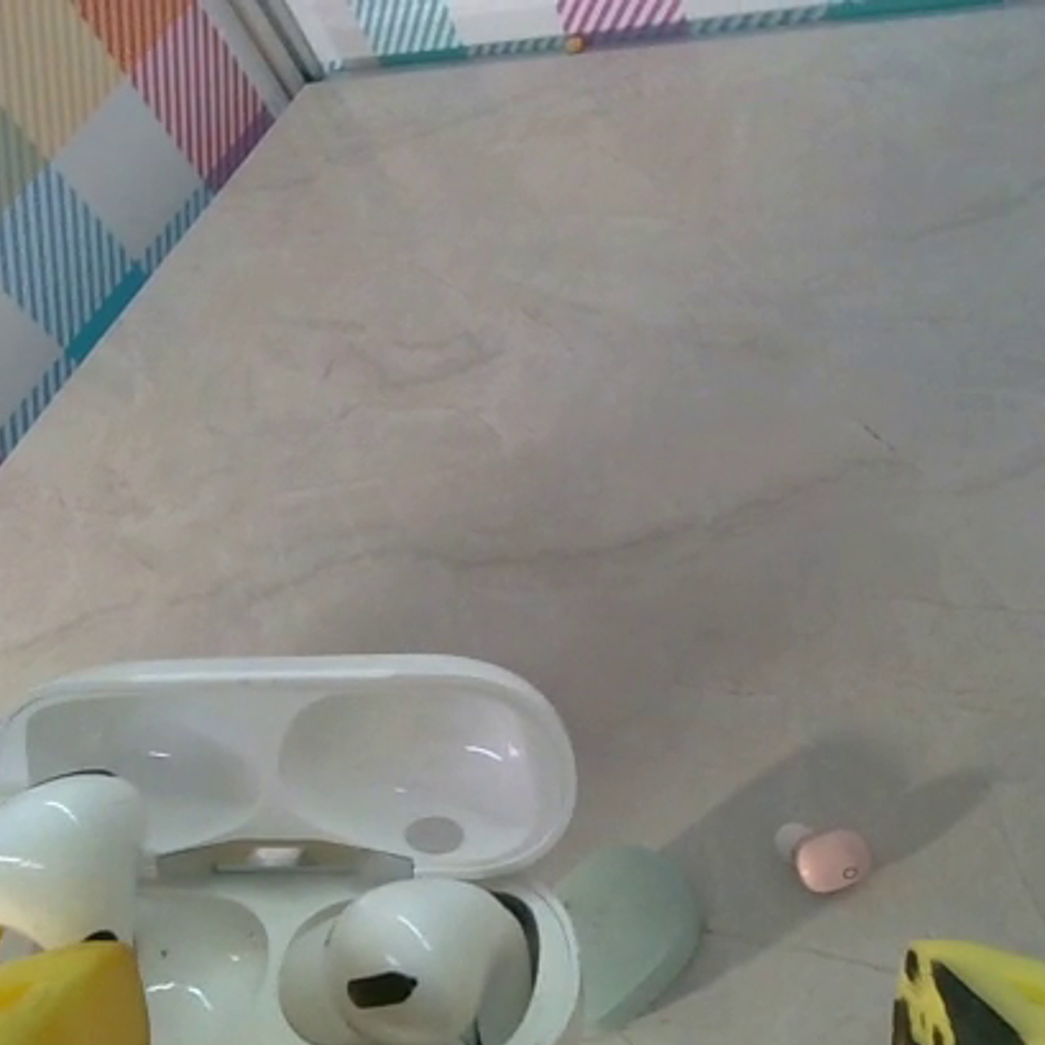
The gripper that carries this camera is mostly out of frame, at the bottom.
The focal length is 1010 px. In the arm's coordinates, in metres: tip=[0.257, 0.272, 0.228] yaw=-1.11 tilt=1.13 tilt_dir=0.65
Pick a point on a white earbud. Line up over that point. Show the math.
White earbud: pixel (39, 862)
Where the gripper would land: (517, 995)
Offset right in the picture ≈ -0.037 m
Offset up in the picture ≈ 0.009 m
Picture right, in the arm's axes = (cos(yaw), sin(yaw)) = (cos(-1.11), sin(-1.11)) = (0.445, -0.896)
Picture up, in the arm's axes = (-sin(yaw), cos(yaw)) = (0.896, 0.445)
Move = offset right × picture right + offset up × picture up = -0.037 × (0.445, -0.896) + 0.009 × (0.896, 0.445) = (-0.008, 0.037) m
Target = tip + move = (0.257, 0.272) + (-0.008, 0.037) = (0.249, 0.309) m
Distance to move = √((-0.008)² + 0.037²) = 0.038 m
Lined up to begin with (within 0.02 m)? 0.038 ≥ 0.02, so no
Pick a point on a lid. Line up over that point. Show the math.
Lid: pixel (430, 760)
Where the gripper would land: (517, 995)
Offset right in the picture ≈ -0.005 m
Offset up in the picture ≈ 0.020 m
Picture right, in the arm's axes = (cos(yaw), sin(yaw)) = (cos(-1.11), sin(-1.11)) = (0.445, -0.896)
Picture up, in the arm's axes = (-sin(yaw), cos(yaw)) = (0.896, 0.445)
Move = offset right × picture right + offset up × picture up = -0.005 × (0.445, -0.896) + 0.020 × (0.896, 0.445) = (0.016, 0.013) m
Target = tip + move = (0.257, 0.272) + (0.016, 0.013) = (0.273, 0.285) m
Distance to move = √(0.016² + 0.013²) = 0.021 m
Lined up to begin with (within 0.02 m)? 0.021 ≥ 0.02, so no
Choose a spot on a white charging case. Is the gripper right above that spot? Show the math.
White charging case: pixel (305, 780)
Where the gripper would land: (517, 995)
Offset right in the picture ≈ -0.017 m
Offset up in the picture ≈ 0.019 m
Picture right, in the arm's axes = (cos(yaw), sin(yaw)) = (cos(-1.11), sin(-1.11)) = (0.445, -0.896)
Picture up, in the arm's axes = (-sin(yaw), cos(yaw)) = (0.896, 0.445)
Move = offset right × picture right + offset up × picture up = -0.017 × (0.445, -0.896) + 0.019 × (0.896, 0.445) = (0.009, 0.024) m
Target = tip + move = (0.257, 0.272) + (0.009, 0.024) = (0.266, 0.296) m
Distance to move = √(0.009² + 0.024²) = 0.026 m
Lined up (within 0.02 m)? 0.026 ≥ 0.02, so no
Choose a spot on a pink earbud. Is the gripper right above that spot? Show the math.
Pink earbud: pixel (834, 857)
Where the gripper would land: (517, 995)
Offset right in the picture ≈ 0.017 m
Offset up in the picture ≈ 0.088 m
Picture right, in the arm's axes = (cos(yaw), sin(yaw)) = (cos(-1.11), sin(-1.11)) = (0.445, -0.896)
Picture up, in the arm's axes = (-sin(yaw), cos(yaw)) = (0.896, 0.445)
Move = offset right × picture right + offset up × picture up = 0.017 × (0.445, -0.896) + 0.088 × (0.896, 0.445) = (0.086, 0.024) m
Target = tip + move = (0.257, 0.272) + (0.086, 0.024) = (0.343, 0.296) m
Distance to move = √(0.086² + 0.024²) = 0.089 m
Lined up (within 0.02 m)? 0.089 ≥ 0.02, so no
